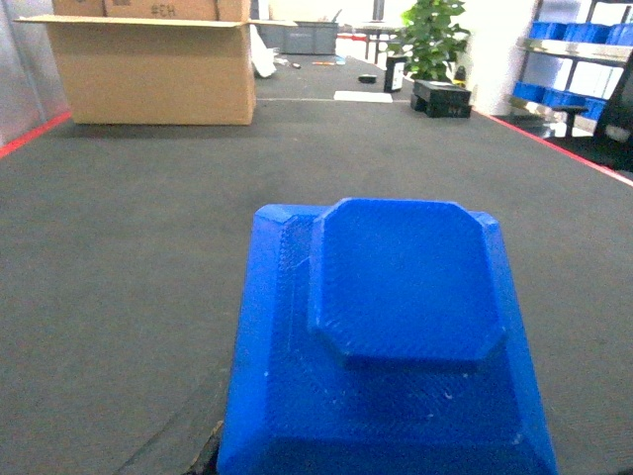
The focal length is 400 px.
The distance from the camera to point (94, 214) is 62.4 centimeters.
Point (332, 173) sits 80.8 centimeters from the camera.
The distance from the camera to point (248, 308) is 6.6 centimeters.
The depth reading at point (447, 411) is 6.1 centimeters.
